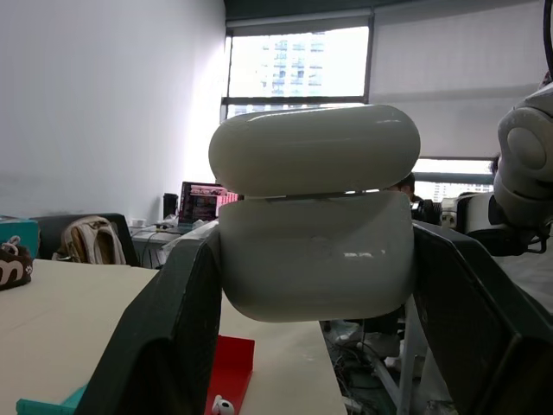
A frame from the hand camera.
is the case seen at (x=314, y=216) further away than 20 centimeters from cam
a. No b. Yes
a
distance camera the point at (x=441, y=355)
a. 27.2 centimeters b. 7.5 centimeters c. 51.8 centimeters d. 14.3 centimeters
b
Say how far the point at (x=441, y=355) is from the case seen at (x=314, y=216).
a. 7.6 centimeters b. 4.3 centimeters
b
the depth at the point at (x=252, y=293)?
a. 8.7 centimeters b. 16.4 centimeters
a
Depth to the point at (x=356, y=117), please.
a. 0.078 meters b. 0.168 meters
a
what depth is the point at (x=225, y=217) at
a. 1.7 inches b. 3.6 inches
b
